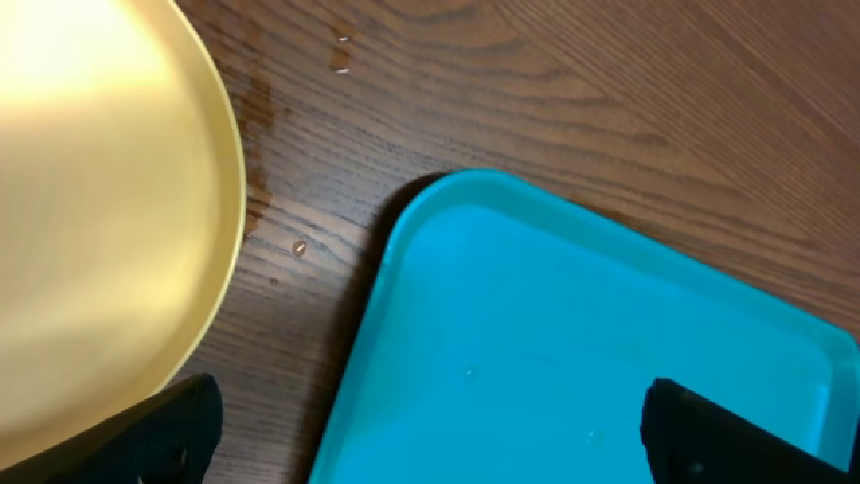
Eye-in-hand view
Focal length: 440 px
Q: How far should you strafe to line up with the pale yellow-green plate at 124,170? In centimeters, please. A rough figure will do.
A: 11 cm left.
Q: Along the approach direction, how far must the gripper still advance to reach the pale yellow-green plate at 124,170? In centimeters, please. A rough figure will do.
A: Around 8 cm.
